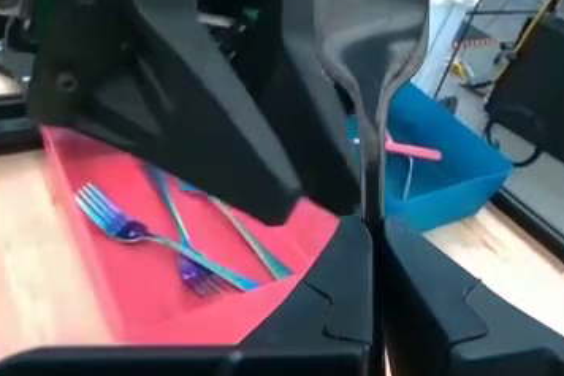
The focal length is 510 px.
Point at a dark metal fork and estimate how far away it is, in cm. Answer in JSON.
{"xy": [371, 18], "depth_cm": 10.4}
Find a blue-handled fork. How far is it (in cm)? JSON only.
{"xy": [106, 216], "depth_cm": 42.7}
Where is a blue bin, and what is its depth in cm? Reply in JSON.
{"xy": [458, 200], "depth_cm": 52.3}
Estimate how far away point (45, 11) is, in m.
0.125
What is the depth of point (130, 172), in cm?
49.1
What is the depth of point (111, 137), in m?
0.134
